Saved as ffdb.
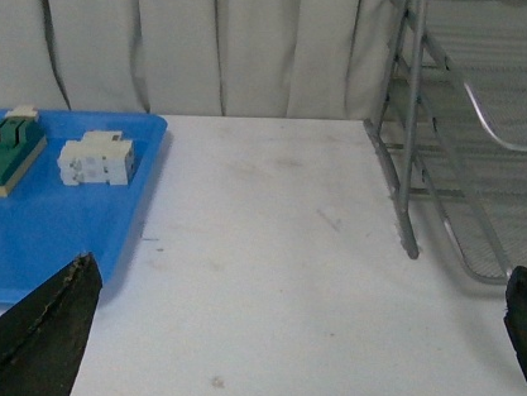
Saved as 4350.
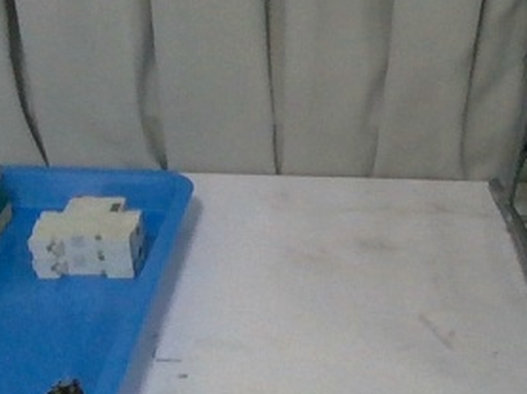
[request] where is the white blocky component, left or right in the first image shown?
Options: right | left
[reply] left
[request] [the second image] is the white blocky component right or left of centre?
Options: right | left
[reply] left
